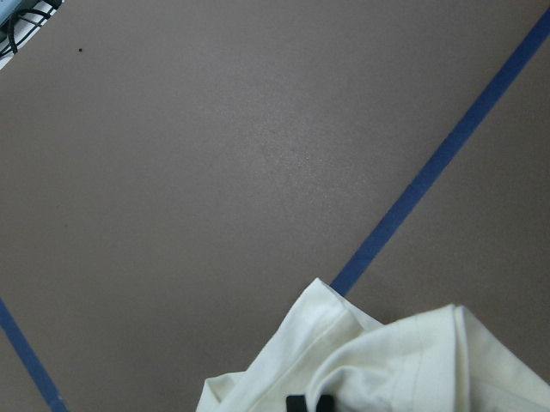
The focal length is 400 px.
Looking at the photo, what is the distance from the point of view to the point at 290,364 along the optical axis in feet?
0.649

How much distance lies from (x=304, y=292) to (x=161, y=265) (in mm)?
99

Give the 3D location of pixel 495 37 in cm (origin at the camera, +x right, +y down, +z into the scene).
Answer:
(13.4, -10.2, 24.2)

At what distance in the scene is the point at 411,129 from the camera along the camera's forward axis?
23.7cm

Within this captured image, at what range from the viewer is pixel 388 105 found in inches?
9.76

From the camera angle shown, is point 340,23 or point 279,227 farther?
point 340,23

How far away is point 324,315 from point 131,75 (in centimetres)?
25.8

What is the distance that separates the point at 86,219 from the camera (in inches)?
11.54

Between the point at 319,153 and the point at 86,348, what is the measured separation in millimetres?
194

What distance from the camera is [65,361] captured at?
10.02 inches

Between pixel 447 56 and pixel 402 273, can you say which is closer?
pixel 402 273

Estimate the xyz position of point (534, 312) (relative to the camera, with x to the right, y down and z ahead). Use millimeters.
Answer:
(120, 50, 184)

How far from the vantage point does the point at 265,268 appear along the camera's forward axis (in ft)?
0.770

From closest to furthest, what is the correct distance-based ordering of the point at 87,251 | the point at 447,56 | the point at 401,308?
1. the point at 401,308
2. the point at 447,56
3. the point at 87,251

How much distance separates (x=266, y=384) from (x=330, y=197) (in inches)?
4.27

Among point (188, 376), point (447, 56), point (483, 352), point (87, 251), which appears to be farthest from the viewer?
point (87, 251)

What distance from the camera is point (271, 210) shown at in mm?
247

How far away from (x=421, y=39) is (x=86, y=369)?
30.0cm

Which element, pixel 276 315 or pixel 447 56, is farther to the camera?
pixel 447 56

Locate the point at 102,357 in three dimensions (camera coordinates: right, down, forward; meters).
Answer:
(-0.108, 0.095, 0.247)

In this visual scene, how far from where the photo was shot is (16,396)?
256 millimetres

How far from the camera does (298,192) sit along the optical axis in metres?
0.246

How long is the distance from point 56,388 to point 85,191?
13.7 cm
